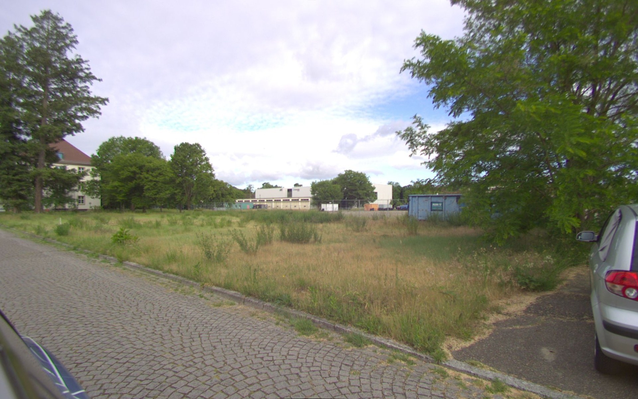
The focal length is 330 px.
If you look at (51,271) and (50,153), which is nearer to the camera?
(51,271)

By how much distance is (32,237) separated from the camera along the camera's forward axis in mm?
17918

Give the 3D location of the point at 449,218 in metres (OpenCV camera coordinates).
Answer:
(6.65, 0.95, 16.31)

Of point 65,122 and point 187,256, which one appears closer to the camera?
point 187,256

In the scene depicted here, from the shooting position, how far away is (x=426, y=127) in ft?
32.9

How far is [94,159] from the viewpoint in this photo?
7714 cm

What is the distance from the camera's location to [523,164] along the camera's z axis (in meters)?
8.93

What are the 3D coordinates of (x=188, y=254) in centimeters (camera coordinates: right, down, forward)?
(-391, 171, 1034)

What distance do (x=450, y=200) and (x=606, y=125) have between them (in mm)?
12150

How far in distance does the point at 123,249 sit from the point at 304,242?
5.95m

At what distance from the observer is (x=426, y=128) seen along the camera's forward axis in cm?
1001

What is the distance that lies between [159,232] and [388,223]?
12.3 m

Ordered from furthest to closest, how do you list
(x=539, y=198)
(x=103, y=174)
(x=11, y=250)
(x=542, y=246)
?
(x=103, y=174)
(x=11, y=250)
(x=542, y=246)
(x=539, y=198)

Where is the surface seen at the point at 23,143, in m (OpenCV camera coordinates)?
(-45.68, -8.45, 52.18)

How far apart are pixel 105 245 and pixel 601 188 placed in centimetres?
1382

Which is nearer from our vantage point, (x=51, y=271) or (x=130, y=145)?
(x=51, y=271)

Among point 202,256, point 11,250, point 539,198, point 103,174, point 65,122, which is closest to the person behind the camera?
point 539,198

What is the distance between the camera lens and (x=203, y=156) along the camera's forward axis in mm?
54986

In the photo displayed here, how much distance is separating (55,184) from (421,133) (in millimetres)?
56090

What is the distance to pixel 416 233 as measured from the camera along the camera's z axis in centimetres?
1320

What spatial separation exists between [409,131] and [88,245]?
38.5 ft

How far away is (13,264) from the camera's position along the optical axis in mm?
9011

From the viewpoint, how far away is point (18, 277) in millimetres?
7256
